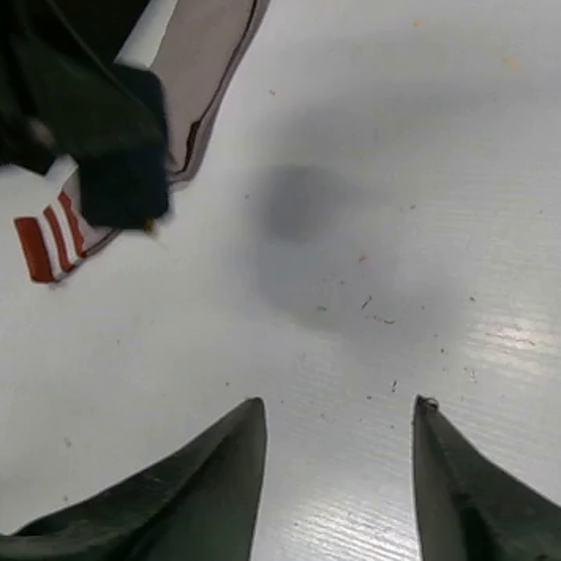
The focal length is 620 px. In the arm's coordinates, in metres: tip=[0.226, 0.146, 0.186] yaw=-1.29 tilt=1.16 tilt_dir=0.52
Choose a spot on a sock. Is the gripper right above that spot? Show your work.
Sock: at (222, 7)
Going straight down, the gripper lands at: (528, 449)
Offset right in the image ≈ -0.197 m
Offset up in the image ≈ 0.319 m
Image right, in the arm's axes = (cos(yaw), sin(yaw)) = (cos(-1.29), sin(-1.29)) = (0.277, -0.961)
Image up, in the arm's axes = (-sin(yaw), cos(yaw)) = (0.961, 0.277)
Move = offset right · image right + offset up · image up = -0.197 · (0.277, -0.961) + 0.319 · (0.961, 0.277) = (0.252, 0.278) m
New position = tip + move = (0.226, 0.146) + (0.252, 0.278) = (0.478, 0.424) m
Length of the move = √(0.252² + 0.278²) = 0.375 m
Lined up (within 0.02 m)? 0.375 ≥ 0.02, so no
